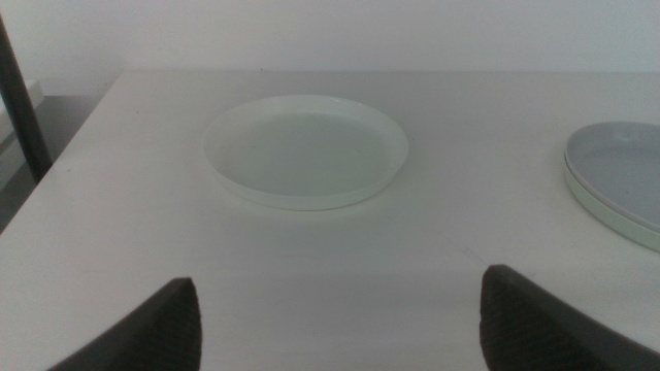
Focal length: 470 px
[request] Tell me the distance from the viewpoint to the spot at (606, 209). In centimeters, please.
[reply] 36
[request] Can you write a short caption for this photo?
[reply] Two shallow round dishes on a table
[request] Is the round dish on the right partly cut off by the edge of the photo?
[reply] Yes, it's partly cut off.
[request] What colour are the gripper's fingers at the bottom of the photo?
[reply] The gripper's fingers are black.
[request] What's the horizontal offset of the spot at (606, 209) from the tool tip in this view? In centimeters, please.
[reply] 21 right
